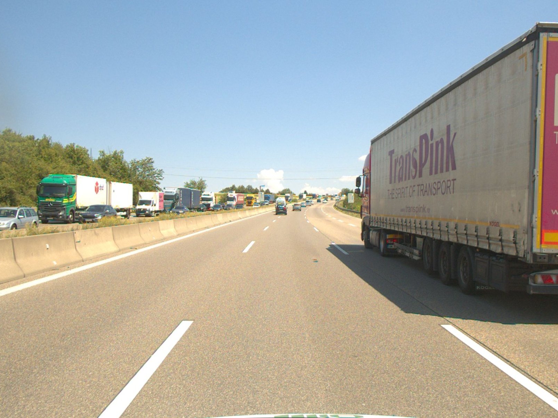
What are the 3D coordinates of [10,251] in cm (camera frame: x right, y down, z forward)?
(-552, 84, 1169)

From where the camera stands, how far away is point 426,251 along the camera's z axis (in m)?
14.0

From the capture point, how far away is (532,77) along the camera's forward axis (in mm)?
7964

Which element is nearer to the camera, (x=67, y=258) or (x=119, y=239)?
(x=67, y=258)

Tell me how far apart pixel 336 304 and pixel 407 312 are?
1.25 m

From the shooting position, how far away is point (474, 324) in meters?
7.63

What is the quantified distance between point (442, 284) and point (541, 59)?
211 inches

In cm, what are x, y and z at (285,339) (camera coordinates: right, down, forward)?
(7, 145, 661)

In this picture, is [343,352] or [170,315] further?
[170,315]

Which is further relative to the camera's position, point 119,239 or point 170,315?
point 119,239

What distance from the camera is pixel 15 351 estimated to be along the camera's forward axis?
5961 mm

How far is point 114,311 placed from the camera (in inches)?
324

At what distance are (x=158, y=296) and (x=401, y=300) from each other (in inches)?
164

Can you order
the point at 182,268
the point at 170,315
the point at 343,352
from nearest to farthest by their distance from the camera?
the point at 343,352 → the point at 170,315 → the point at 182,268

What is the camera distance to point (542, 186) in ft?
24.7

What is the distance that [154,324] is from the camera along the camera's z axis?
7387mm

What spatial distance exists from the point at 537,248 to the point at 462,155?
363cm

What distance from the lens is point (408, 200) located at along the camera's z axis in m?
15.3

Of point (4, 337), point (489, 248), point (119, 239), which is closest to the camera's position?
point (4, 337)

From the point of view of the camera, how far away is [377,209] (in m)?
19.7

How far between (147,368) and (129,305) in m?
3.57

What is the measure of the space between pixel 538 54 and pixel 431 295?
14.5 ft

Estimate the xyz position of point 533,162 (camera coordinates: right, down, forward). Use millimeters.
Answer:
(3573, -620, 7851)
